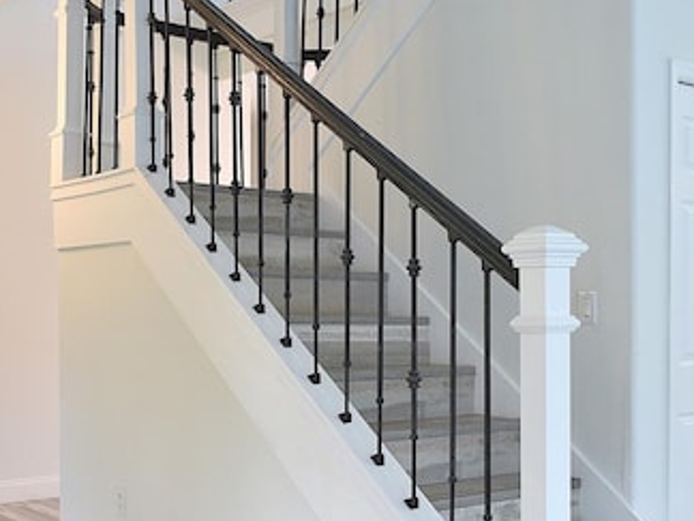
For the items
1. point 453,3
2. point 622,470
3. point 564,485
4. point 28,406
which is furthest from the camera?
point 28,406

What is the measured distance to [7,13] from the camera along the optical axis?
6.64 metres

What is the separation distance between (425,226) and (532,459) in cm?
188

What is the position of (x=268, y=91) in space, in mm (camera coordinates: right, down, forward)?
(-549, -1179, 7463)

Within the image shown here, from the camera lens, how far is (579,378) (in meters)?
3.86

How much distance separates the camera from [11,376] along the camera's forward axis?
6.46 m

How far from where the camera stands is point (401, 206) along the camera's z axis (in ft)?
15.2

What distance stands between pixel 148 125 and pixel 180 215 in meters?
0.57

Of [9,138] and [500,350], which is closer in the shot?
[500,350]

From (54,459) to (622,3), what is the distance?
4.55 meters

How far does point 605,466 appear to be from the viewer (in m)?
3.75

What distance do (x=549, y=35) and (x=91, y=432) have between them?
8.45ft

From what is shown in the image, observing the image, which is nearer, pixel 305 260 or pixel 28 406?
pixel 305 260

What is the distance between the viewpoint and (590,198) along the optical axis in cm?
385

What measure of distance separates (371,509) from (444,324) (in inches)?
53.6

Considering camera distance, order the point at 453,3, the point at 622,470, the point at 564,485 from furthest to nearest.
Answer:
the point at 453,3
the point at 622,470
the point at 564,485

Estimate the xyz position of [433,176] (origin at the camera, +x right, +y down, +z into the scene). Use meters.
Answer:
(0.36, -0.34, 4.45)

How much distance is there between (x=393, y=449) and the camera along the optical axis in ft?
11.5

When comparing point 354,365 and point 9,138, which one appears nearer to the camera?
point 354,365

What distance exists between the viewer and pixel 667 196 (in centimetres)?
386

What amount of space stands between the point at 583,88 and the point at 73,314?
2477 mm

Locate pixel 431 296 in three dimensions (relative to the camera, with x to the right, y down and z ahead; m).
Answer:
(0.35, 0.15, 4.48)

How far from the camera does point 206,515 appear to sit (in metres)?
3.96
